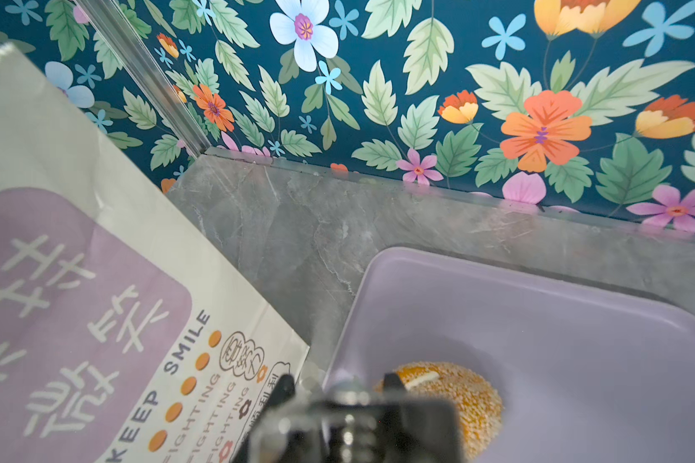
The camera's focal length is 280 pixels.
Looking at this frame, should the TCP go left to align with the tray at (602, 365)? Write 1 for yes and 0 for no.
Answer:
0
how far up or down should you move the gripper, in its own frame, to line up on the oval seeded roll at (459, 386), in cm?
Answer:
down 9.1 cm
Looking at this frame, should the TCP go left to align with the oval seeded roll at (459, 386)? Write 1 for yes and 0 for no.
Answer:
0
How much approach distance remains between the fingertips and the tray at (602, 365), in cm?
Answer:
8.3 cm
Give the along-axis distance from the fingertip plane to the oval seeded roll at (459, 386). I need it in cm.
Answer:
6.4 cm
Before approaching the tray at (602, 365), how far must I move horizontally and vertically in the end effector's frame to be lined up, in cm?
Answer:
right 20.3 cm, down 9.8 cm
